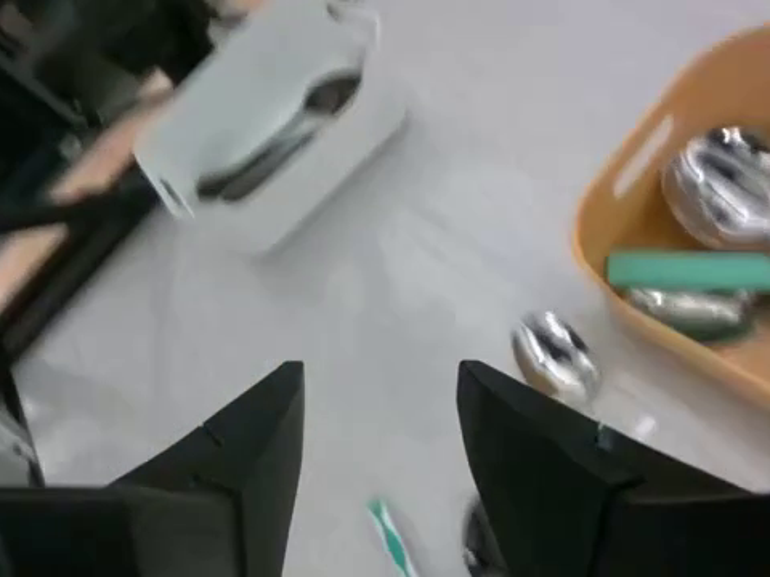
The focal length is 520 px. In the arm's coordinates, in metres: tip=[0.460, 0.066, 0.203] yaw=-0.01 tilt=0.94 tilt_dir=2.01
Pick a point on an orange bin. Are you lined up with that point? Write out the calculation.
Orange bin: pixel (761, 82)
Going straight down, the gripper lands at: (552, 473)
Offset right in the image ≈ 0.129 m
Offset up in the image ≈ 0.160 m
Image right, in the arm's axes = (cos(yaw), sin(yaw)) = (cos(-0.01), sin(-0.01)) = (1.000, -0.010)
Image up, in the arm's axes = (-sin(yaw), cos(yaw)) = (0.010, 1.000)
Move = offset right × image right + offset up × image up = 0.129 × (1.000, -0.010) + 0.160 × (0.010, 1.000) = (0.131, 0.159) m
Goal = tip + move = (0.460, 0.066) + (0.131, 0.159) = (0.591, 0.225) m
Length of the move = √(0.131² + 0.159²) = 0.206 m
Lined up (within 0.02 m)? 0.206 ≥ 0.02, so no
